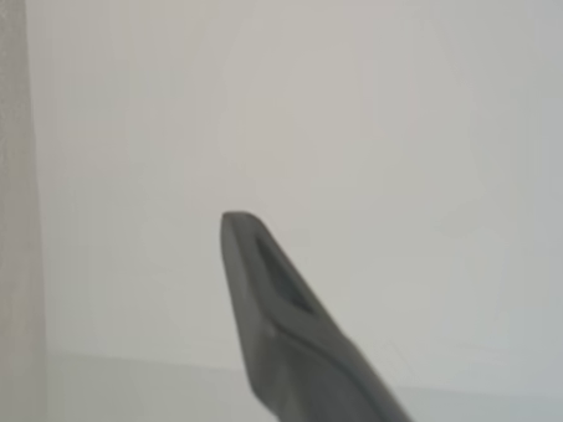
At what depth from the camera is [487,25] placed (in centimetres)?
60.2

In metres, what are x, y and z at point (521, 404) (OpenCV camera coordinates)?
(0.306, 0.252, 0.959)

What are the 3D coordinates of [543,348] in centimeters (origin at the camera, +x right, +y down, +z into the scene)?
(31.1, 16.4, 88.8)

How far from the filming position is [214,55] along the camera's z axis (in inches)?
23.36

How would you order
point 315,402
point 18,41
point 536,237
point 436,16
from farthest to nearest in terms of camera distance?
point 536,237 → point 436,16 → point 18,41 → point 315,402

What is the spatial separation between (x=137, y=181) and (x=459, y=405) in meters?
0.561

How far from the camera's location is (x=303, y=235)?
75.2 cm

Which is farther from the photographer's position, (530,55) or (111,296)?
(111,296)

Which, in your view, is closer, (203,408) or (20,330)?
(20,330)

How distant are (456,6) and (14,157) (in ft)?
1.414

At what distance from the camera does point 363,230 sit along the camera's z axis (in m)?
0.752

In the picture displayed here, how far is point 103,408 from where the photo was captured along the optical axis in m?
0.882

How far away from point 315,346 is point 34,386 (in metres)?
0.389

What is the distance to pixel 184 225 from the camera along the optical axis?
732 mm

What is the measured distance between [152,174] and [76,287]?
217mm

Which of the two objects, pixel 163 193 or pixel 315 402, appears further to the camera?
pixel 163 193

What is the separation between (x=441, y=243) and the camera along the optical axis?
0.772m

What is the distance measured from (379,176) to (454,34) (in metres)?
0.170

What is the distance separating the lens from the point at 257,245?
0.314ft

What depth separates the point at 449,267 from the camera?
0.796 m

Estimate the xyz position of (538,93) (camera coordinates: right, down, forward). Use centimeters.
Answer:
(23.7, -11.4, 65.2)

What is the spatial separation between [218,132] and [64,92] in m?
0.168

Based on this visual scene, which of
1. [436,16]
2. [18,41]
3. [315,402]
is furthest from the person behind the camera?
[436,16]
